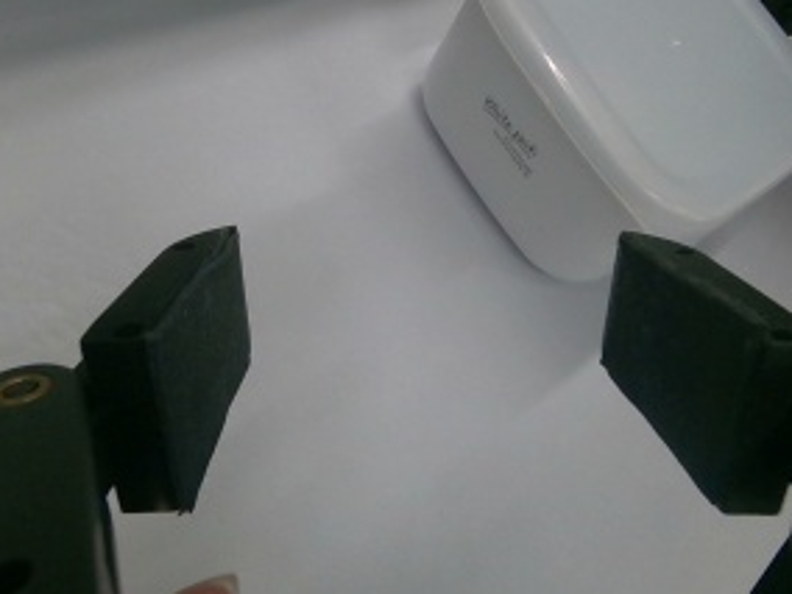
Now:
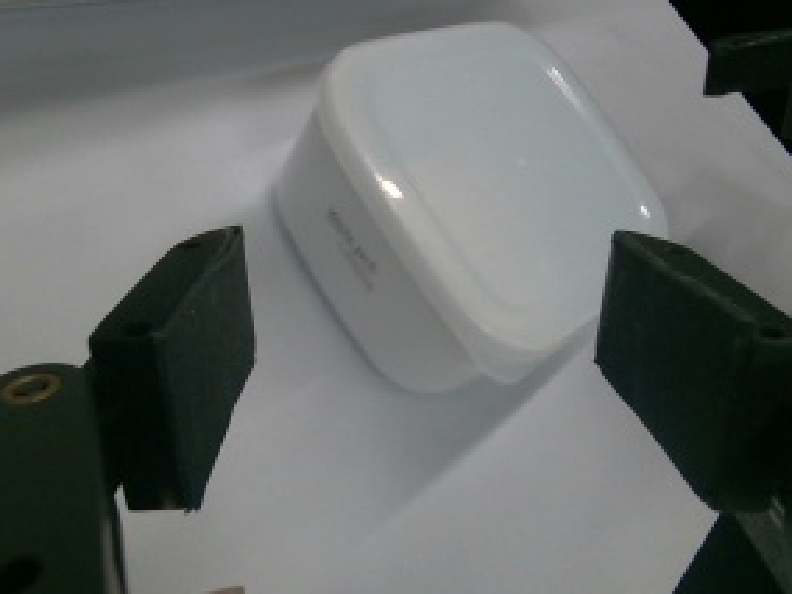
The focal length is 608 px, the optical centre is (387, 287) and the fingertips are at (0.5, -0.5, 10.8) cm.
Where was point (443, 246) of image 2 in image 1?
[612, 122]
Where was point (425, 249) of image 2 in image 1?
[594, 125]
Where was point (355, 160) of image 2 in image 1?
[521, 42]
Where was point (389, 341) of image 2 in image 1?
[542, 228]
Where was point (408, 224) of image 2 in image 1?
[576, 102]
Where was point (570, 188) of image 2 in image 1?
[727, 66]
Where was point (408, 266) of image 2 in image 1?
[576, 143]
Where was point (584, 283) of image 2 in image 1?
[750, 155]
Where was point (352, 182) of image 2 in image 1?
[518, 65]
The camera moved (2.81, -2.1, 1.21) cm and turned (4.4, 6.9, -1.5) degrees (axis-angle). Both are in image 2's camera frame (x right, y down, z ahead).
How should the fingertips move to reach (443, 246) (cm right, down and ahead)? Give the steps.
In image 1: (612, 122)
Lens distortion: small
Without the rotation = (612, 122) rotated by (-4.4, -6.9, 1.5) degrees = (532, 181)
Disparity in x = 532 - 443 = 89 px
Pixels from centre = 532 - 387 = 145 px
Depth = (focal length × move right - pixels from centre × move ahead) / disparity = (608 × 2.81 - 145 × 1.21) / 89 = (1708.48 - 175.45) / 89 = 1533.03 / 89 = 17.2 cm
Right of the camera = (x - centre x) × depth / focal length = (443 - 387) × 17.2 / 608 = 1.6 cm
Down from the camera = (y - centre y) × depth / focal length = (246 - 287) × 17.2 / 608 = -1.2 cm
Offset = (right, down, depth) - fingertips = (1.6, -1.2, 17.2) - (0.5, -0.5, 10.8) = (1.1, -0.7, 6.4) cm
Between the fingers? no
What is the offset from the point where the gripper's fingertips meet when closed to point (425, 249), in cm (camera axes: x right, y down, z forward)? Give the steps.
In image 1: (594, 125)
Lens distortion: small
Without the rotation = (594, 125) rotated by (-4.4, -6.9, 1.5) degrees = (516, 183)
Disparity in x = 516 - 425 = 91 px
Pixels from centre = 516 - 387 = 129 px
Depth = (focal length × move right - pixels from centre × move ahead) / disparity = (608 × 2.81 - 129 × 1.21) / 91 = (1708.48 - 156.09) / 91 = 1552.39 / 91 = 17.1 cm
Right of the camera = (x - centre x) × depth / focal length = (425 - 387) × 17.1 / 608 = 1.1 cm
Down from the camera = (y - centre y) × depth / focal length = (249 - 287) × 17.1 / 608 = -1.1 cm
Offset = (right, down, depth) - fingertips = (1.1, -1.1, 17.1) - (0.5, -0.5, 10.8) = (0.6, -0.6, 6.3) cm
Between the fingers? no
